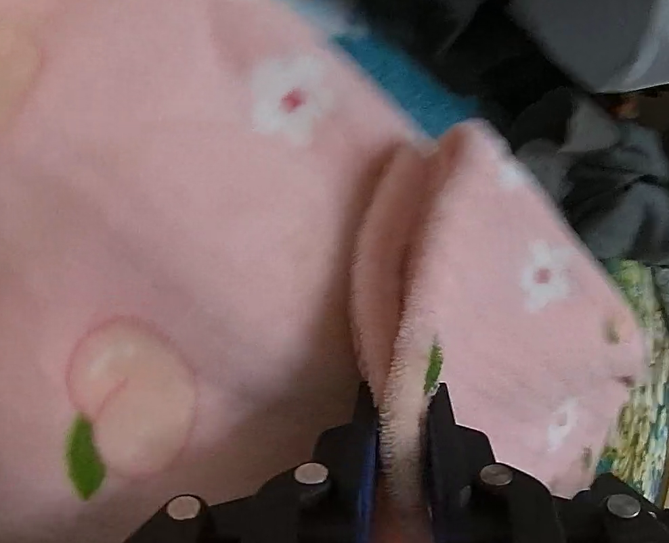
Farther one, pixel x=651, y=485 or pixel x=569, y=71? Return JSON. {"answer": "pixel x=651, y=485"}
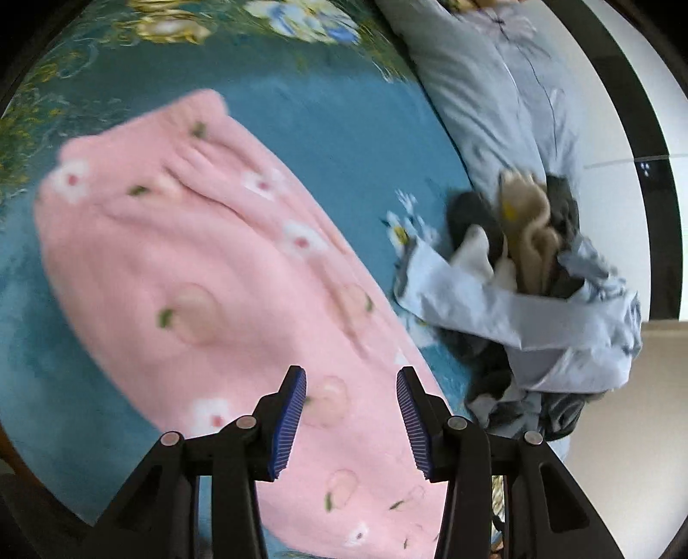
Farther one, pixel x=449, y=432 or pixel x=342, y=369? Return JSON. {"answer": "pixel x=342, y=369"}
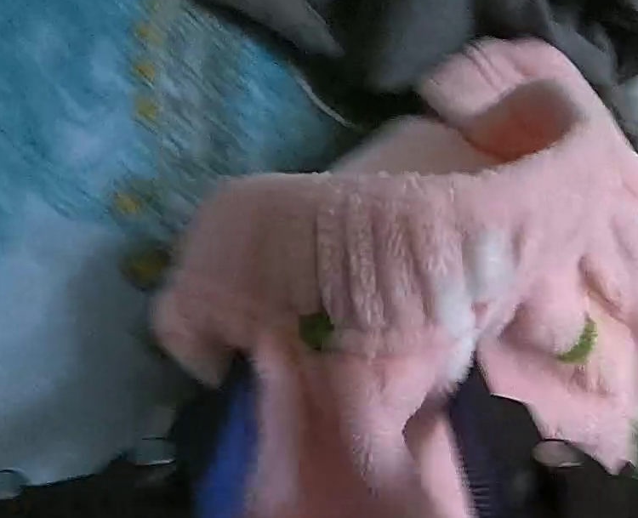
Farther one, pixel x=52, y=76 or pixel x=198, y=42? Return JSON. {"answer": "pixel x=198, y=42"}
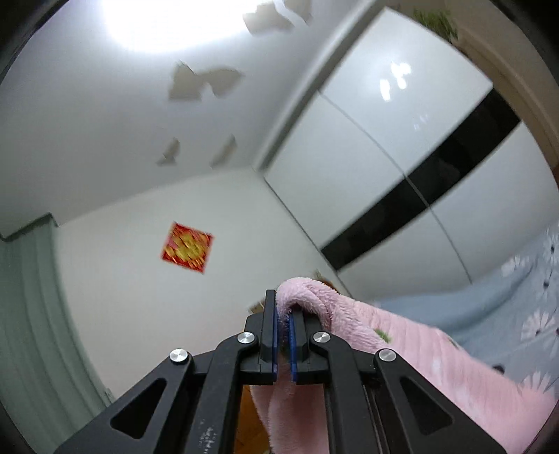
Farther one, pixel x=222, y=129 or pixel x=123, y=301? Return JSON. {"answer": "pixel x=222, y=129"}
